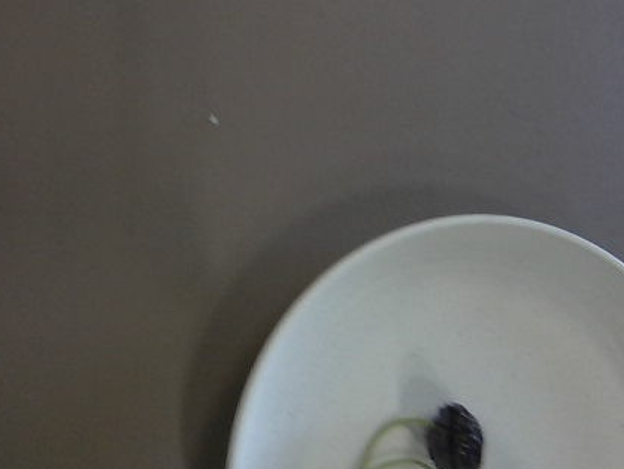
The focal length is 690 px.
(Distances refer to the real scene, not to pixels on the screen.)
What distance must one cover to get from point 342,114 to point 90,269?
0.376 ft

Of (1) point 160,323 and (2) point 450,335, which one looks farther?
(2) point 450,335

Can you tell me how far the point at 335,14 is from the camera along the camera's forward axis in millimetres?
275

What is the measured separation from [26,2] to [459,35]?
17.1 centimetres

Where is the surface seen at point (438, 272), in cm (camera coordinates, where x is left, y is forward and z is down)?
(-4.9, 27.7, 1.5)

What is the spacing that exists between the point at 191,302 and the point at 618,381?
0.581 ft

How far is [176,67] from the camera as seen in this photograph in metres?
0.261

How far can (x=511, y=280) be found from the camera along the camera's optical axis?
284 mm

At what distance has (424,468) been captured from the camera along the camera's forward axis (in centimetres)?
28.1

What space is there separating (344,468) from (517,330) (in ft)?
0.289

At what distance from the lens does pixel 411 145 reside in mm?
283

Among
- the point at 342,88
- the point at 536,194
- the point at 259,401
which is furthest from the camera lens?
the point at 536,194

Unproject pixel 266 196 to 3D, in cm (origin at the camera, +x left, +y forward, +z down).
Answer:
(1.8, 26.9, -1.5)

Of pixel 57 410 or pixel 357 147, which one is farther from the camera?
pixel 357 147

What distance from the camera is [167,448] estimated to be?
10.25 inches

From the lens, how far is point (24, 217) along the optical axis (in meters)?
0.249

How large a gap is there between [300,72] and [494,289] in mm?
116

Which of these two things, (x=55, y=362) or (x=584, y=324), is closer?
(x=55, y=362)

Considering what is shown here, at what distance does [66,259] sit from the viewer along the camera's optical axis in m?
0.252

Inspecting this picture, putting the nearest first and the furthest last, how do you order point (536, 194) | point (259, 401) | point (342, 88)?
point (259, 401) < point (342, 88) < point (536, 194)

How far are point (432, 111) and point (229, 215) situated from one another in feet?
0.308

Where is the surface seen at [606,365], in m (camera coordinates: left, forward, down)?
(-0.120, 0.295, 0.053)

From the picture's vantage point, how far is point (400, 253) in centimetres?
26.3
